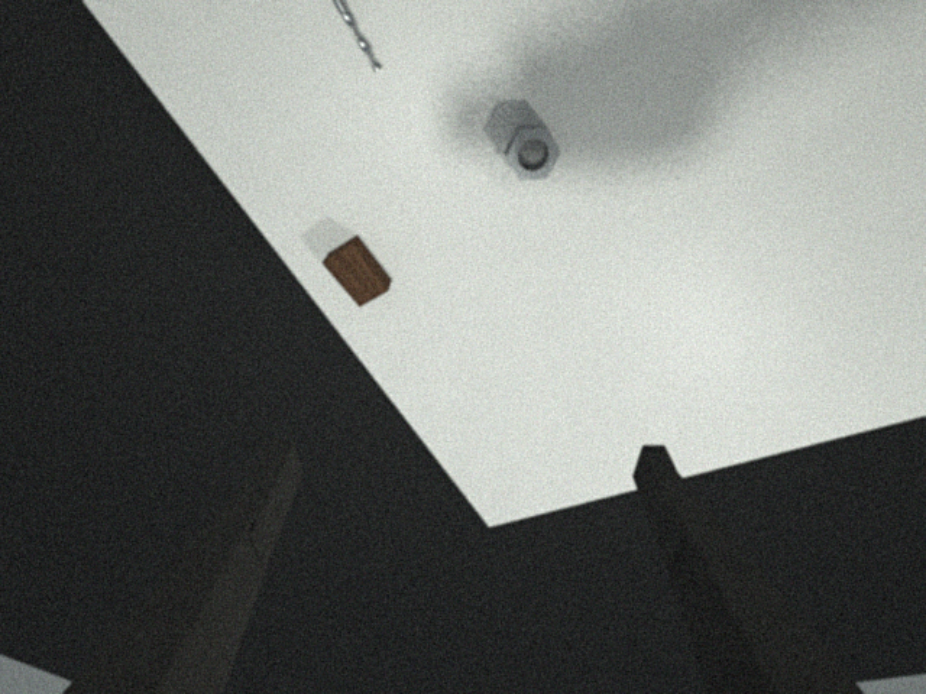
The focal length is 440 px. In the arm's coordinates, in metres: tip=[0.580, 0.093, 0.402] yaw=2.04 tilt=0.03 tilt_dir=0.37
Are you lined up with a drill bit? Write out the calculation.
Drill bit: at (358, 33)
Spot straight below the gripper: (470, 175)
Gap right in the picture ~ -0.082 m
Gap up in the picture ~ 0.101 m
Picture right, in the arm's axes = (cos(yaw), sin(yaw)) = (cos(2.04), sin(2.04)) = (-0.452, 0.892)
Picture up, in the arm's axes = (-sin(yaw), cos(yaw)) = (-0.892, -0.452)
Move = gap right * picture right + gap up * picture up = -0.082 * (-0.452, 0.892) + 0.101 * (-0.892, -0.452) = (-0.053, -0.119) m
Goal = tip + move = (0.580, 0.093) + (-0.053, -0.119) = (0.527, -0.026) m
Distance to move = sqrt((-0.053)**2 + (-0.119)**2) = 0.130 m
Lined up (within 0.02 m)? 0.130 >= 0.02, so no
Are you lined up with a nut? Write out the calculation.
Nut: at (543, 164)
Spot straight below the gripper: (470, 175)
Gap right in the picture ~ 0.060 m
Gap up in the picture ~ 0.014 m
Picture right, in the arm's axes = (cos(yaw), sin(yaw)) = (cos(2.04), sin(2.04)) = (-0.452, 0.892)
Picture up, in the arm's axes = (-sin(yaw), cos(yaw)) = (-0.892, -0.452)
Move = gap right * picture right + gap up * picture up = 0.060 * (-0.452, 0.892) + 0.014 * (-0.892, -0.452) = (-0.040, 0.047) m
Goal = tip + move = (0.580, 0.093) + (-0.040, 0.047) = (0.540, 0.140) m
Distance to move = sqrt((-0.040)**2 + 0.047**2) = 0.062 m
Lined up (within 0.02 m)? 0.062 >= 0.02, so no
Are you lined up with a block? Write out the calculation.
Block: at (358, 271)
Spot straight below the gripper: (470, 175)
Gap right in the picture ~ -0.105 m
Gap up in the picture ~ -0.080 m
Picture right, in the arm's axes = (cos(yaw), sin(yaw)) = (cos(2.04), sin(2.04)) = (-0.452, 0.892)
Picture up, in the arm's axes = (-sin(yaw), cos(yaw)) = (-0.892, -0.452)
Move = gap right * picture right + gap up * picture up = -0.105 * (-0.452, 0.892) + (-0.080) * (-0.892, -0.452) = (0.119, -0.057) m
Goal = tip + move = (0.580, 0.093) + (0.119, -0.057) = (0.699, 0.036) m
Distance to move = sqrt(0.119**2 + (-0.057)**2) = 0.132 m
Lined up (within 0.02 m)? 0.132 >= 0.02, so no
